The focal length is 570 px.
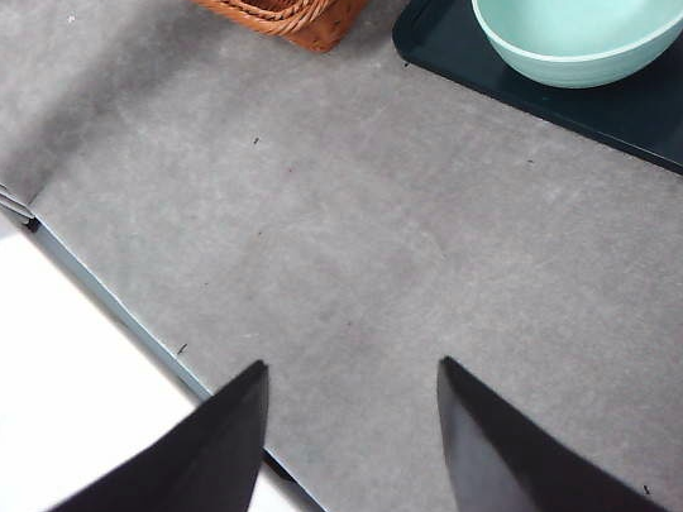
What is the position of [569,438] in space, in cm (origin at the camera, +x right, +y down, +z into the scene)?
(11.0, 8.7, 27.6)

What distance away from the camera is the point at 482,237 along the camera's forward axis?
0.329 m

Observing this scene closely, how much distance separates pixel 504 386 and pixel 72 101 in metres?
0.453

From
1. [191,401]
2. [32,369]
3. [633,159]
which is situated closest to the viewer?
[633,159]

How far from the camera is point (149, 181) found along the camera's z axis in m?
0.449

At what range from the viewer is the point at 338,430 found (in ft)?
1.049

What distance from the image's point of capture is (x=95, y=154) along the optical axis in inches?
19.09

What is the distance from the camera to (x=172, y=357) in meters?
0.387

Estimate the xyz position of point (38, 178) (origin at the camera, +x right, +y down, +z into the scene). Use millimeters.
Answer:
(-264, -67, 502)

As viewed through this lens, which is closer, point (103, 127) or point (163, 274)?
point (163, 274)

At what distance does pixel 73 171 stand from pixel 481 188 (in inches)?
13.59

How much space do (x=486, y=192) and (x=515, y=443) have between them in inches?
10.53

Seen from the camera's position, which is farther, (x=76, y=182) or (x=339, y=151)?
(x=76, y=182)

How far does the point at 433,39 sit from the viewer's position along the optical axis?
15.45 inches

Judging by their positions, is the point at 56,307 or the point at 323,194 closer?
the point at 323,194

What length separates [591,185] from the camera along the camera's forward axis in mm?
316

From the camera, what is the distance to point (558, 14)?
35.4cm

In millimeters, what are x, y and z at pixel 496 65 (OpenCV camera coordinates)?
(100, -124, 366)

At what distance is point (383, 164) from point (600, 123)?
0.428 feet

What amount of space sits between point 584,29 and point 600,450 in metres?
0.246

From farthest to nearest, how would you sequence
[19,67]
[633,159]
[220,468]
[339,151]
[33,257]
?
[19,67]
[33,257]
[339,151]
[633,159]
[220,468]

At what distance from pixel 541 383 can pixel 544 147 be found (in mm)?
138

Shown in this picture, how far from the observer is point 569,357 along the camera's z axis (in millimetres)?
288
